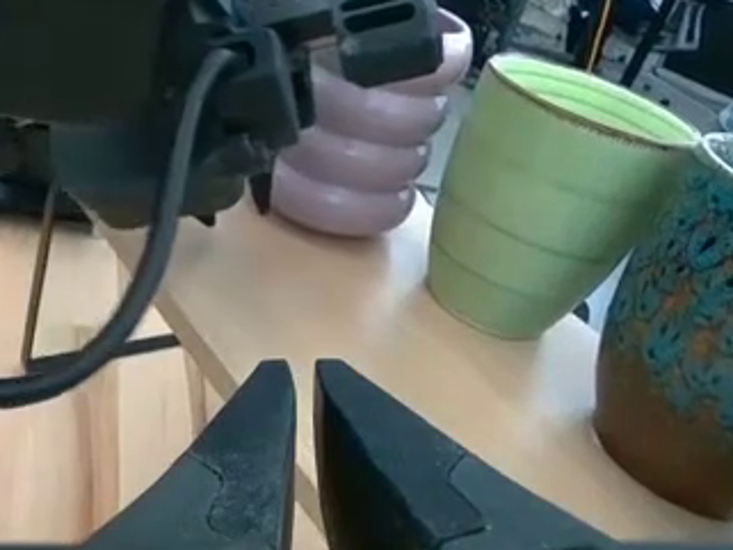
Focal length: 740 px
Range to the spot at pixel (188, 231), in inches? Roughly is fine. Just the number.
13

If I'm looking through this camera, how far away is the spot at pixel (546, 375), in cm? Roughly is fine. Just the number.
33

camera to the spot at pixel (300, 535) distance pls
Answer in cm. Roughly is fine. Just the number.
39

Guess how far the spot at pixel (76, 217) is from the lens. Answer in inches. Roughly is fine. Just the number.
22

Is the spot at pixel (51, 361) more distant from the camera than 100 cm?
no

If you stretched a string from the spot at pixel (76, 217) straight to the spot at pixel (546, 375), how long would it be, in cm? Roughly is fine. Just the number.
39

